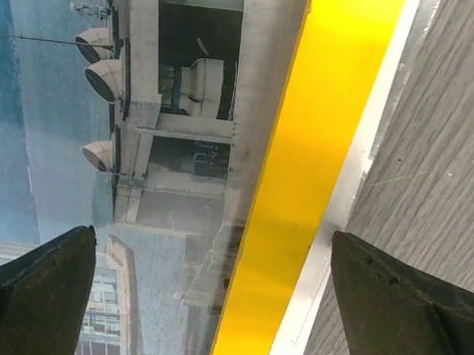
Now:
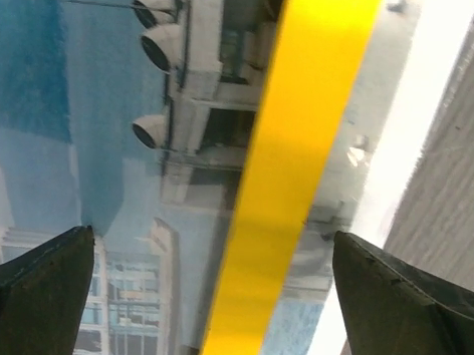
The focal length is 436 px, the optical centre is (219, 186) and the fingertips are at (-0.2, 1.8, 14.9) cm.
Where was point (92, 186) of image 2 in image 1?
[50, 203]
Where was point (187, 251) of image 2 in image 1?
[141, 266]
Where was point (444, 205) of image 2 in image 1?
[392, 232]
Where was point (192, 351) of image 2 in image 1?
out of view
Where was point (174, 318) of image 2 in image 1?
[134, 328]
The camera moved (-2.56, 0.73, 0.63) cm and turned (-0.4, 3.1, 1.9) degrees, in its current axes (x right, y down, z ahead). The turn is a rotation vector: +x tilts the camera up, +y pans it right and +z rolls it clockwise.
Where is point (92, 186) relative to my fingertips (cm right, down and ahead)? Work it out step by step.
Same point in image 1: (50, 203)
Lens distortion: small
With the camera's turn undone = (50, 203) rotated by (0.4, -3.1, -1.9) degrees = (23, 206)
Shift in x = 23 − 92 = -69 px
Pixels from centre = 23 − 219 = -196 px
Depth = (focal length × move right − pixels from centre × move ahead) / shift = (436 × (-2.56) − (-196) × 0.63) / (-69) = (-1116.16 − (-123.48)) / (-69) = -992.68 / (-69) = 14.4 cm
Right of the camera = (x − centre x) × depth / focal length = (92 − 219) × 14.4 / 436 = -4.2 cm
Down from the camera = (y − centre y) × depth / focal length = (186 − 186) × 14.4 / 436 = 0.0 cm
Offset = (right, down, depth) − fingertips = (-4.2, 0.0, 14.4) − (-0.2, 1.8, 14.9) = (-4.0, -1.8, -0.5) cm
If I closed now, would that point be between the fingertips? maybe
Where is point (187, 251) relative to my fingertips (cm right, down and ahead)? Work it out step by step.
Same point in image 1: (141, 266)
Lens distortion: small
With the camera's turn undone = (141, 266) rotated by (0.4, -3.1, -1.9) degrees = (119, 267)
Shift in x = 119 − 187 = -68 px
Pixels from centre = 119 − 219 = -100 px
Depth = (focal length × move right − pixels from centre × move ahead) / shift = (436 × (-2.56) − (-100) × 0.63) / (-68) = (-1116.16 − (-63)) / (-68) = -1053.16 / (-68) = 15.5 cm
Right of the camera = (x − centre x) × depth / focal length = (187 − 219) × 15.5 / 436 = -1.1 cm
Down from the camera = (y − centre y) × depth / focal length = (251 − 186) × 15.5 / 436 = 2.3 cm
Offset = (right, down, depth) − fingertips = (-1.1, 2.3, 15.5) − (-0.2, 1.8, 14.9) = (-0.9, 0.5, 0.6) cm
If I closed now, would that point be between the fingertips? yes
